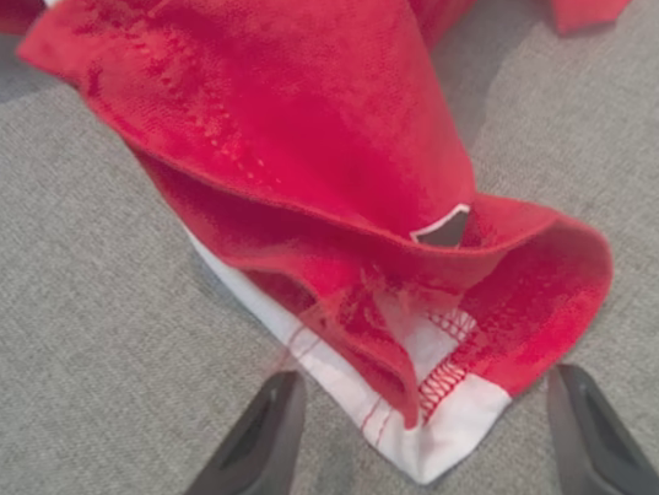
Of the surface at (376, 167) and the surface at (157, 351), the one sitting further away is the surface at (157, 351).
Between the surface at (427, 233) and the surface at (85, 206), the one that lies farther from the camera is the surface at (85, 206).
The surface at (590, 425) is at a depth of 0.08 m.
